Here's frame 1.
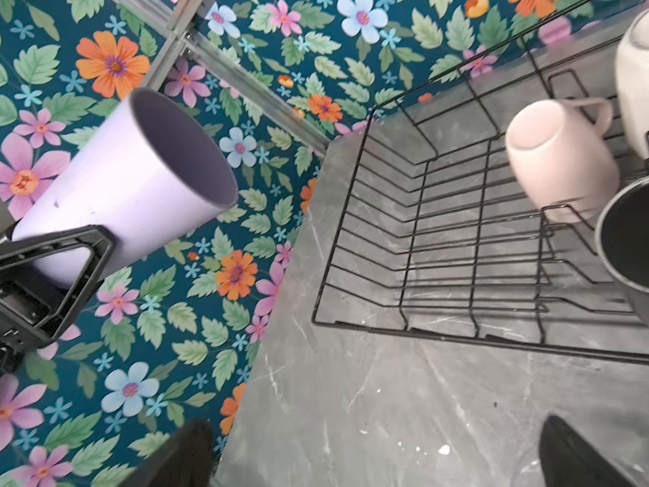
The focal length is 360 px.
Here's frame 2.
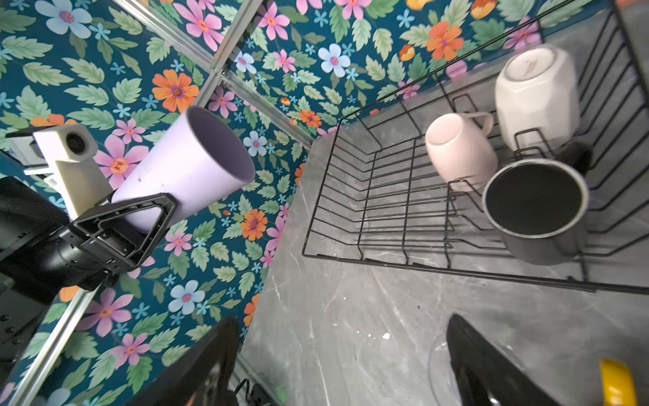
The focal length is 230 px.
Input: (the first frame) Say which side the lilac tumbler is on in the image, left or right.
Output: Left.
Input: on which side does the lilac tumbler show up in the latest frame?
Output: Left.
